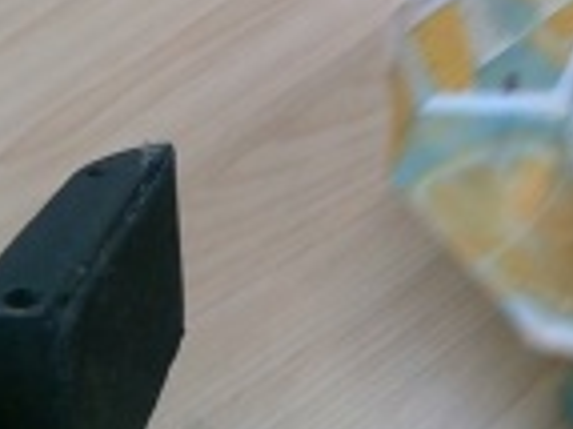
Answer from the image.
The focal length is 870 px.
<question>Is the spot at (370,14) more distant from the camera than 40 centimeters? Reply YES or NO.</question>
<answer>NO</answer>
